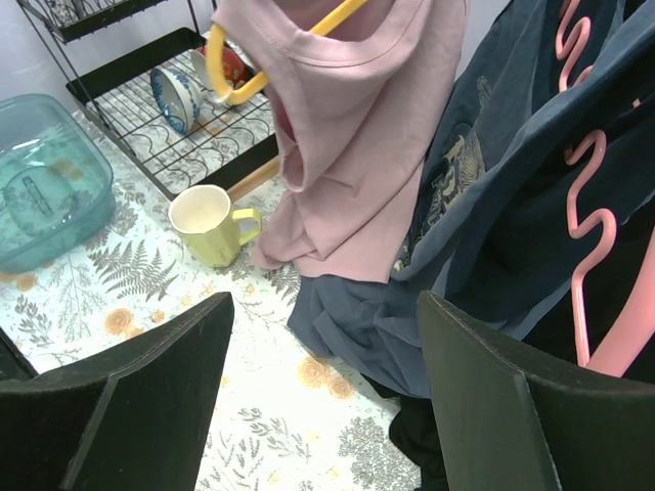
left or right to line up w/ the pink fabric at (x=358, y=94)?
right
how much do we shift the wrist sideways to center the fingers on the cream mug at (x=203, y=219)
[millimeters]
left: 173mm
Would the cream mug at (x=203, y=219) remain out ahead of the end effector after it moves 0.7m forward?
no
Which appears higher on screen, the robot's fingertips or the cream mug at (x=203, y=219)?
the cream mug at (x=203, y=219)
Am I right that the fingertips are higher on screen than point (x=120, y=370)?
yes
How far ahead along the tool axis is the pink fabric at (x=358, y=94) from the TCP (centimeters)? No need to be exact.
28cm
